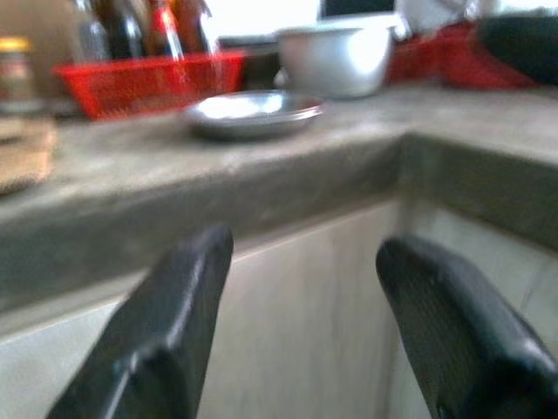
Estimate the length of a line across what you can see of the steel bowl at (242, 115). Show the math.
Actual size: about 15.4 cm
Edge pixels: (188, 120), (321, 109)
Apparent size = sqrt((321 - 188)^2 + (120 - 109)^2) = 133 px
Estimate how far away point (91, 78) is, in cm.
53.3
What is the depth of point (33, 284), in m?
0.28
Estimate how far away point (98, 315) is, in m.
0.32
